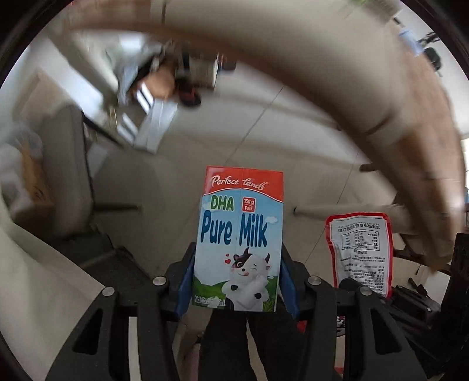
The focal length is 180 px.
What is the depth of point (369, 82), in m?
0.078
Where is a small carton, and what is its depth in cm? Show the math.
Location: (236, 268)
Edge pixels: (197, 235), (281, 243)
Span in the image = √((281 - 197)² + (243 - 235)²) = 84 px
Actual span ≈ 4.7 cm
Distance from the camera = focal length · actual span / span in the image = 180 · 4.7 / 84 = 10.1 cm
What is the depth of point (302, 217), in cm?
83.2
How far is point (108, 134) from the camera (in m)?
0.589
